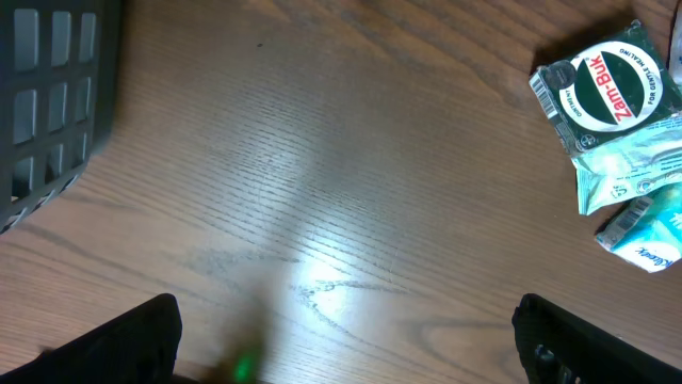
1. Any idea how far the surface at (597, 153) is from the surface at (53, 335)?
[A] 73 cm
[B] 51 cm
[C] 36 cm
[D] 25 cm
[B] 51 cm
2. How do the surface at (603, 91) and the surface at (162, 253) compare, which is closer to the camera?
[A] the surface at (162, 253)
[B] the surface at (603, 91)
[B] the surface at (603, 91)
3. What's the distance from my viewpoint to the surface at (53, 335)?
[A] 35 cm
[B] 25 cm
[A] 35 cm
4. Compared with the surface at (540, 304), is the surface at (362, 350) farther from the camera?
[A] Yes
[B] No
[A] Yes
5. In the actual world, the surface at (362, 350) is how far from the surface at (540, 304)?
[A] 29 cm
[B] 58 cm
[A] 29 cm
6. What depth would a depth sensor at the camera report for the surface at (597, 153)?
[A] 49 cm
[B] 23 cm
[C] 11 cm
[B] 23 cm
7. What's the camera's distance to the surface at (399, 170)?
[A] 5 cm
[B] 15 cm
[C] 27 cm
[D] 9 cm
[C] 27 cm
8. Using depth, how far is the surface at (162, 253) from the surface at (603, 91)?
[A] 76 cm
[B] 161 cm
[C] 36 cm
[D] 344 cm
[C] 36 cm
